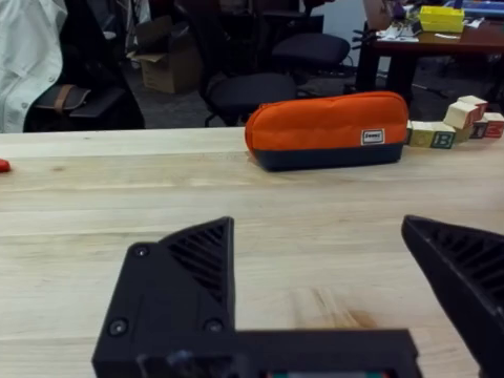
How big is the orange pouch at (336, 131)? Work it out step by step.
Actual span ≈ 23.3 cm
Edges: (245, 139), (407, 125)
Span in the image = √((407 − 245)² + (139 − 125)²) = 163 px
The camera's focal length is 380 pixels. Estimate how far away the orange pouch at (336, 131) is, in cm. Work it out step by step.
Distance = focal length × actual span / span in the image = 380 × 23.3 / 163 = 54.3 cm
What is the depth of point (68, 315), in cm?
35.7
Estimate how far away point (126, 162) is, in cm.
58.0
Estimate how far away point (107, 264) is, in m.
0.410
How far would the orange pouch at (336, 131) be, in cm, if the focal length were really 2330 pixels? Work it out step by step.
Distance = focal length × actual span / span in the image = 2330 × 23.3 / 163 = 333.1 cm
